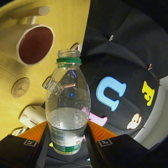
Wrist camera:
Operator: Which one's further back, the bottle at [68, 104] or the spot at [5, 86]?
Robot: the spot at [5, 86]
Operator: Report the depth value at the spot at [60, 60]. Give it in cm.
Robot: around 9.0 centimeters
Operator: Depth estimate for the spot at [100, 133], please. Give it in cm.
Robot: around 9.3 centimeters
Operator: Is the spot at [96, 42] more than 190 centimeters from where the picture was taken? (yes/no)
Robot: no
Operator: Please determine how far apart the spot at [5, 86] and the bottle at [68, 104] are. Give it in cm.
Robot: around 21.9 centimeters
